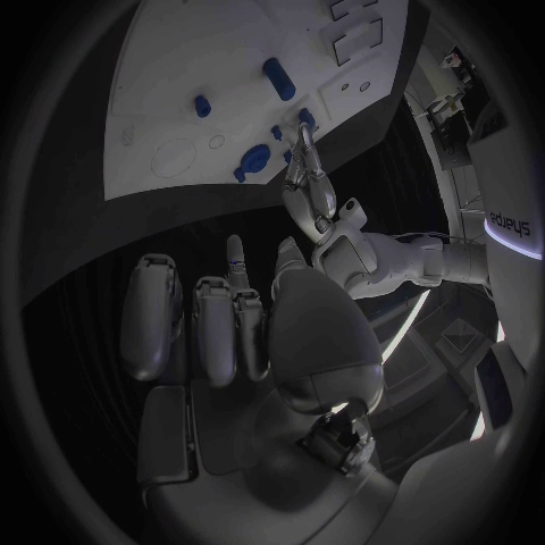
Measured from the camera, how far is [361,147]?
47.5 cm

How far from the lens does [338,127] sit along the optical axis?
0.938ft

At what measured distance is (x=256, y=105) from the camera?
0.450 feet

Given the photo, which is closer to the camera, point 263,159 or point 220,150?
point 220,150

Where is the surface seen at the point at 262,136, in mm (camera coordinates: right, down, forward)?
(-10, -183, 218)

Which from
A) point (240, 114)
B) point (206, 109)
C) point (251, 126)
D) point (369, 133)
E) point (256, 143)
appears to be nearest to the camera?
point (206, 109)

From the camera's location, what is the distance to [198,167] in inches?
7.91

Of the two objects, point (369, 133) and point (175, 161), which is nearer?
point (175, 161)

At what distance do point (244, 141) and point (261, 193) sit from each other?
0.283 metres

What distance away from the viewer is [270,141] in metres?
0.241

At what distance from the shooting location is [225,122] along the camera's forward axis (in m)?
0.140

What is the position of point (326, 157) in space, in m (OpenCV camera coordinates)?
(0.198, -0.317, 0.446)

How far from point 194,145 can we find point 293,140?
0.669ft

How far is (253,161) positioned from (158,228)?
23.9 centimetres

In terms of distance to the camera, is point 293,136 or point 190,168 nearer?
point 190,168

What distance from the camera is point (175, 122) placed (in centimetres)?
11.2

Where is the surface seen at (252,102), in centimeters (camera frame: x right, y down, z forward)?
(-1.9, -15.5, 13.1)

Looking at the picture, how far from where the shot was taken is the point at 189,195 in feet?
0.850

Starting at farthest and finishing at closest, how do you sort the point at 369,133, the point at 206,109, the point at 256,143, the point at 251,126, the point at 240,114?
the point at 369,133 > the point at 256,143 > the point at 251,126 > the point at 240,114 > the point at 206,109

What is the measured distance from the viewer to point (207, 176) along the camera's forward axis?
0.237 meters

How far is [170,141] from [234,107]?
7.9 cm

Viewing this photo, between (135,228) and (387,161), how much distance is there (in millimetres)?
1720

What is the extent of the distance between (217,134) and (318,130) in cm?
21.4
